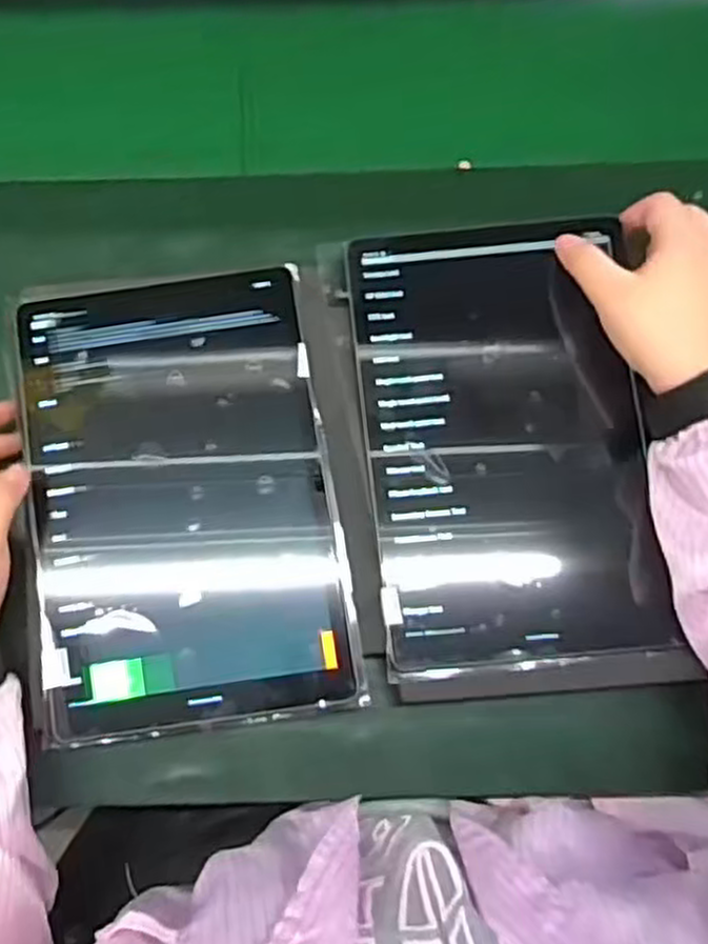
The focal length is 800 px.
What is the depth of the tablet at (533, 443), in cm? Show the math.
Edge pixels: (482, 227), (533, 661)
True span ~ 25.1 cm
Span in the image = sqrt((533 - 482)**2 + (661 - 227)**2) = 437 px
Distance from the camera = focal length * true span / span in the image = 800 * 25.1 / 437 = 45.9 cm
